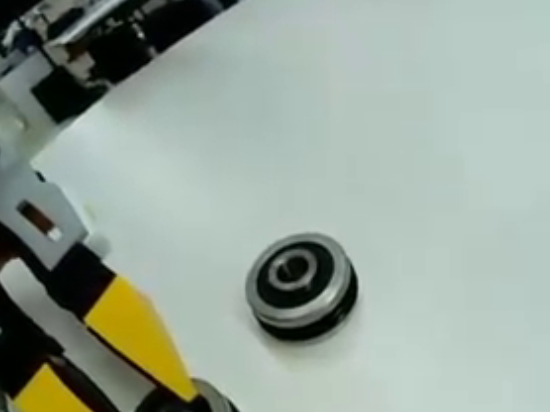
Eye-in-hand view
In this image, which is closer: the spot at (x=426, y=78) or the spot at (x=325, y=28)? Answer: The spot at (x=426, y=78)
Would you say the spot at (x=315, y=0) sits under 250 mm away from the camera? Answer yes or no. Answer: No
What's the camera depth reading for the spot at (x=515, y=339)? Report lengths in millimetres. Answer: 123 mm
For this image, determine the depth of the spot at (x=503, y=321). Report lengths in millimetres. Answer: 129 mm
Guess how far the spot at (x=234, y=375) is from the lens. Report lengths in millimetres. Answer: 157 mm
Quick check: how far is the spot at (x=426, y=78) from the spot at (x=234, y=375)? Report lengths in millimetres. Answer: 205 mm
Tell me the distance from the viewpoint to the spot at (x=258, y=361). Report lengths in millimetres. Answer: 158 mm
